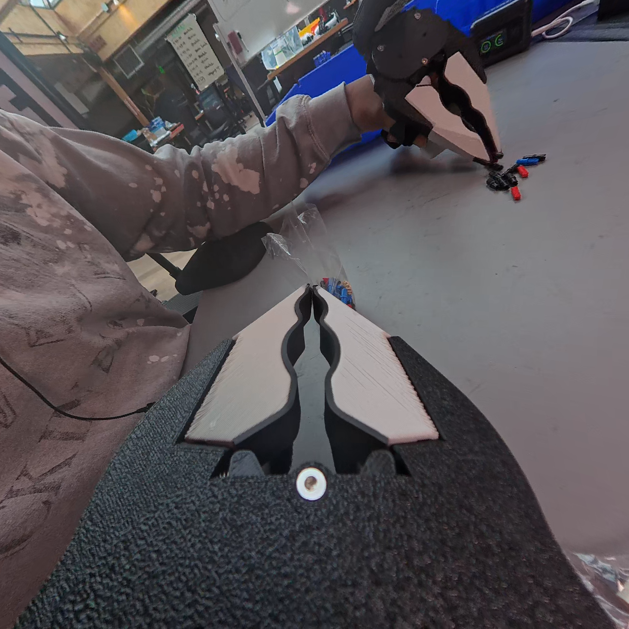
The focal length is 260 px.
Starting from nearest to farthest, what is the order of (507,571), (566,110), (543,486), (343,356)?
(507,571)
(343,356)
(543,486)
(566,110)

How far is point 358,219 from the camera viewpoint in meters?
0.32

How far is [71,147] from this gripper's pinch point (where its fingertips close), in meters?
0.34

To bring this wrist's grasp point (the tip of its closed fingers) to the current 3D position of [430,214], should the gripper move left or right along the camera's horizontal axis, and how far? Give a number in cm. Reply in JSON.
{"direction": "right", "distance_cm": 11.6}

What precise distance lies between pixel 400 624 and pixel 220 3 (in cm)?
266.3

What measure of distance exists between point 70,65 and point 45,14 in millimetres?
668

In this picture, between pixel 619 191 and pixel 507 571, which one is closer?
pixel 507 571

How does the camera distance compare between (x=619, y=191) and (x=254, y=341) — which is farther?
(x=619, y=191)

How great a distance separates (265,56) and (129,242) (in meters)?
2.87

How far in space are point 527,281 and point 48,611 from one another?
0.24m

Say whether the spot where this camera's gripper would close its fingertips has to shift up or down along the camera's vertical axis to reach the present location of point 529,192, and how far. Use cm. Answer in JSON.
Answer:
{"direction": "up", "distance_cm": 8.8}

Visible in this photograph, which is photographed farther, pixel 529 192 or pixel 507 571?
pixel 529 192

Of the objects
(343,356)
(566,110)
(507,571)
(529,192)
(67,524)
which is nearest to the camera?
(507,571)

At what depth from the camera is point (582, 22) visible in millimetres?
364

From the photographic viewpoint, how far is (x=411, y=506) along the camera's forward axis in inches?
1.91

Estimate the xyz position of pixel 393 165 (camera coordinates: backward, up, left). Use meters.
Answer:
(-0.364, 0.205, -0.110)

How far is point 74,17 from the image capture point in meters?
4.46

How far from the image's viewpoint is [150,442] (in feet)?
0.21

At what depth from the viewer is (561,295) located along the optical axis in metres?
0.16

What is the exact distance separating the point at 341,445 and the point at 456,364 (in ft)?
0.39

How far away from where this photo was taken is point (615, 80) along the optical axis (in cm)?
25.7

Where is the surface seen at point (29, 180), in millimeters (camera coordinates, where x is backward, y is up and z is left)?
(-248, 126, 268)

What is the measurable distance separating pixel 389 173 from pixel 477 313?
0.853 ft

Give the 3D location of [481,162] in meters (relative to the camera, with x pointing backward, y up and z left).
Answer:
(-0.260, 0.150, -0.164)

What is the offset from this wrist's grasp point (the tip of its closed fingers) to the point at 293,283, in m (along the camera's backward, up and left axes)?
(-0.148, 0.021, 0.024)

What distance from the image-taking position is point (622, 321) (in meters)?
0.14

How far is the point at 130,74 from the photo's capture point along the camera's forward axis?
4.70m
